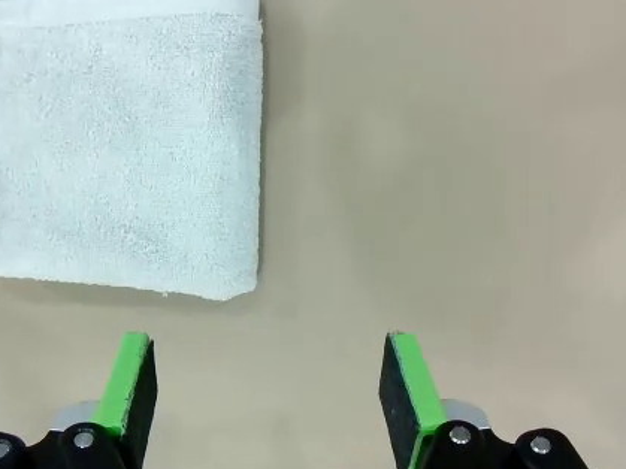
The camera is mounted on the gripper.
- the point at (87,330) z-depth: 0.318 m.
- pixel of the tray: Can't see any tray.
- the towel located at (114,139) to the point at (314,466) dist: 0.243 m.
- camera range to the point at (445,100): 0.281 m.
